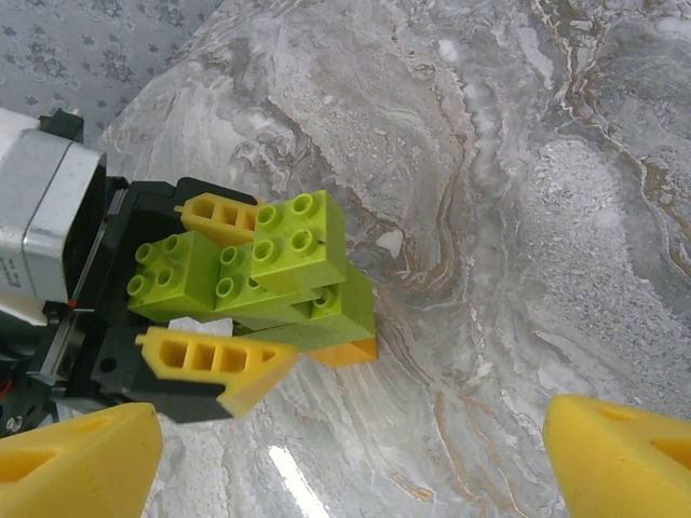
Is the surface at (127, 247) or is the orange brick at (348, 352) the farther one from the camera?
The orange brick at (348, 352), I'd say.
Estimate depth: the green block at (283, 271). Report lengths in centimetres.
Around 15.4 cm.
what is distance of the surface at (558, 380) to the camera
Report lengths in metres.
0.206 m or so.
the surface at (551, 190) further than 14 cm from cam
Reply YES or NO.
YES
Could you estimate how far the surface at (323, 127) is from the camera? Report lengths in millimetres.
The depth is 378 mm.
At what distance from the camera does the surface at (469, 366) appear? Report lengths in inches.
That's 9.0 in.
